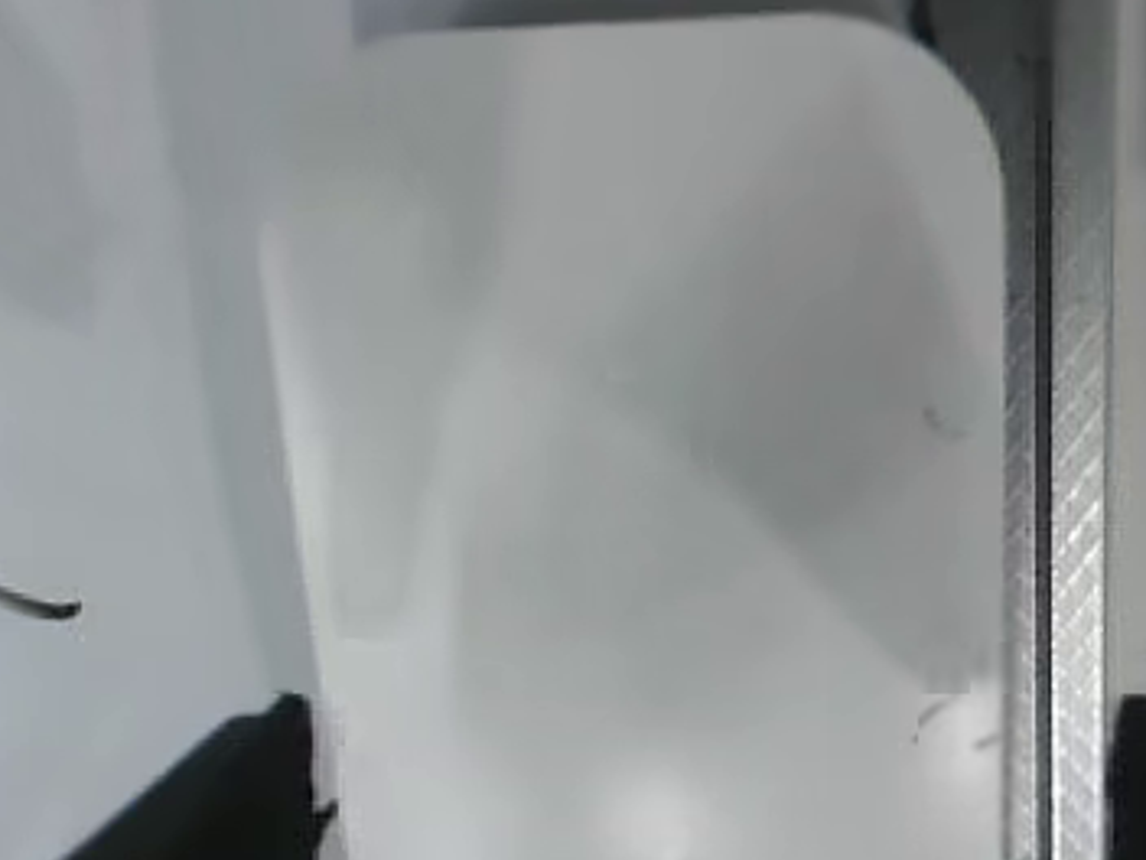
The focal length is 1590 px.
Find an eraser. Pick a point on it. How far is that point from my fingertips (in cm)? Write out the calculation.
Where the fingertips would meet: pixel (701, 812), depth ≈ 12.1 cm
Eraser: pixel (659, 640), depth ≈ 13.7 cm
Ahead = object depth - fingertip depth = 13.7 - 12.1 = 1.6 cm
Right of the fingertips ≈ -0.4 cm
Down from the fingertips ≈ -1.1 cm
Distance = sqrt(ahead^2 + right^2 + down^2) = sqrt(1.6^2 + (-0.4)^2 + (-1.1)^2) = 2.0 cm
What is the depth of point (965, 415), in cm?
13.0
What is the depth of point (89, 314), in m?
0.162
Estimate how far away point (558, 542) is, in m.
0.135
